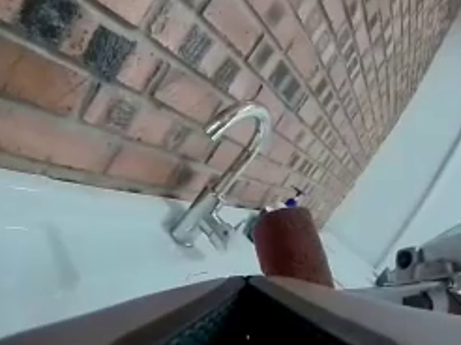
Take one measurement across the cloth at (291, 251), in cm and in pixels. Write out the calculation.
Actual span ≈ 4.7 cm
Endpoints: (260, 261), (321, 242)
Span in the image = √((321 − 260)² + (261 − 242)²) = 64 px
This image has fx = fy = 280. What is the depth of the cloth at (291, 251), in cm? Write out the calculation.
Depth = focal length × actual span ÷ span in the image = 280 × 4.7 ÷ 64 = 20.6 cm
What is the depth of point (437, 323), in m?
0.06
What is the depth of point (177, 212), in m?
0.49
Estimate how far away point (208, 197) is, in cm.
45.2
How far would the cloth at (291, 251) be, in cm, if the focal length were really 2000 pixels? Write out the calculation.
Depth = focal length × actual span ÷ span in the image = 2000 × 4.7 ÷ 64 = 146.9 cm
